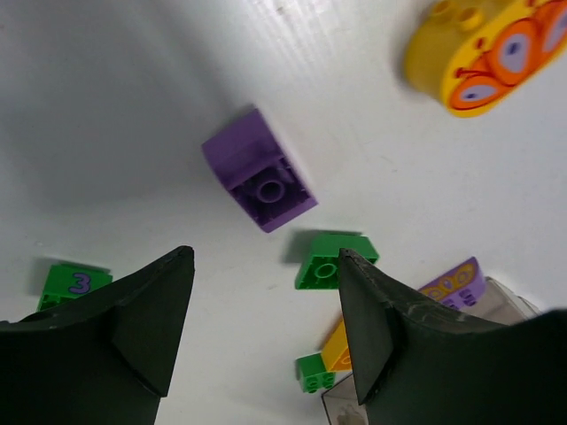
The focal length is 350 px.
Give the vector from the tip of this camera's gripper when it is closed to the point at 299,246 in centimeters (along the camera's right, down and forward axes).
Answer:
(2.0, 0.3, 7.9)

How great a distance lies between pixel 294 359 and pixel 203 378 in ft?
0.278

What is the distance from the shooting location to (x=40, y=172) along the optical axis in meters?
0.155

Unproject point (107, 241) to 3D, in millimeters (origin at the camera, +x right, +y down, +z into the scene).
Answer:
(-92, 14, 188)

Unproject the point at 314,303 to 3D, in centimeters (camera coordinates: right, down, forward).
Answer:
(3.0, 6.9, 27.5)

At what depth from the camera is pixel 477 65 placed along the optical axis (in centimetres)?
13.8

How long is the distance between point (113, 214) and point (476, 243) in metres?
0.264

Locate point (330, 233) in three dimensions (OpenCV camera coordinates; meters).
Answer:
(0.035, 0.011, 0.227)

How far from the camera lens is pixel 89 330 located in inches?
2.70

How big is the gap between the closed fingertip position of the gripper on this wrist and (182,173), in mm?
61

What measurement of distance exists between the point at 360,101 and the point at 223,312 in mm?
171

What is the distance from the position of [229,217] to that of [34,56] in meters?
0.112

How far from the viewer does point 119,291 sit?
9.3cm

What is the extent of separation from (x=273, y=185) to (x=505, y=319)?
0.261 metres

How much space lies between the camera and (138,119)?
151mm

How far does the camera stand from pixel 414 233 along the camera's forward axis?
0.248 m

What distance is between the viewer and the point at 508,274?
325mm

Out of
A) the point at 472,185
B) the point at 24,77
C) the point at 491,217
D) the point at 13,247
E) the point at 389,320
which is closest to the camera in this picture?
the point at 389,320

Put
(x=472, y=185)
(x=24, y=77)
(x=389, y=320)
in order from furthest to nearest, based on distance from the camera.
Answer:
(x=472, y=185), (x=24, y=77), (x=389, y=320)

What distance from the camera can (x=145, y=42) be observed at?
0.133 meters

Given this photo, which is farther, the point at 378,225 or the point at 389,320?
the point at 378,225

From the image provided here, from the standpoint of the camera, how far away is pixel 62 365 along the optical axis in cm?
6.0

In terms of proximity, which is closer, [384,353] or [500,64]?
[384,353]

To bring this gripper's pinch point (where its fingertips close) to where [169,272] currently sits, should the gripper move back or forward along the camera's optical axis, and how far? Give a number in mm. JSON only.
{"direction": "back", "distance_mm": 32}

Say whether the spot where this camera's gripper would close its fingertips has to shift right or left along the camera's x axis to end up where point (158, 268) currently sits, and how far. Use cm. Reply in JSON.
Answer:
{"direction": "left", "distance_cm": 3.4}

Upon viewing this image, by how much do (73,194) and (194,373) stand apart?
0.200 meters

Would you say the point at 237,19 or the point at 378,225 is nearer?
the point at 237,19
